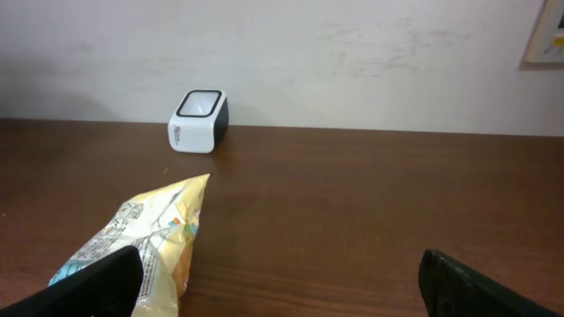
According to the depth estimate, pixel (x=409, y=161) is 49.1 cm from the camera.
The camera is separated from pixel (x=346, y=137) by 58.4 cm.
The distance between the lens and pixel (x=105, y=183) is 46.3 cm.
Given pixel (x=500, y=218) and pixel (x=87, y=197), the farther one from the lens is pixel (x=87, y=197).
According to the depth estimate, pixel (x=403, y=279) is 28.8 cm from the camera.
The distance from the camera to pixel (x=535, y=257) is 30.8 cm.
